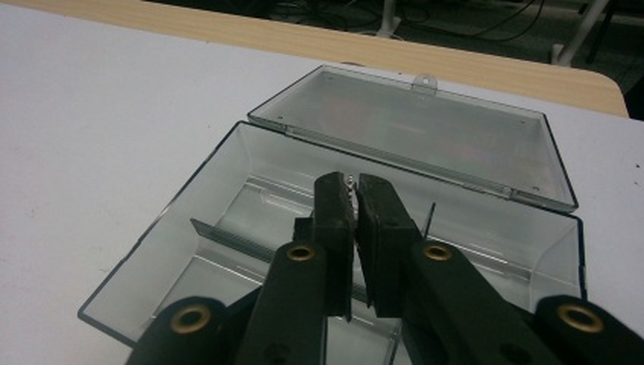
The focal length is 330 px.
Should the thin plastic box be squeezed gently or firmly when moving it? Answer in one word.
Gently
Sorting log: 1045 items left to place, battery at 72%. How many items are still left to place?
1045 items
Tell me if the open lid at (x=424, y=130) is beyond 7.2 inches from the camera. Reply YES or NO.
YES
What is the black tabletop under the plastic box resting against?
The tabletop under the box is white, not black.
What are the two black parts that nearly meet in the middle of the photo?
They are the jaws of a gripper.
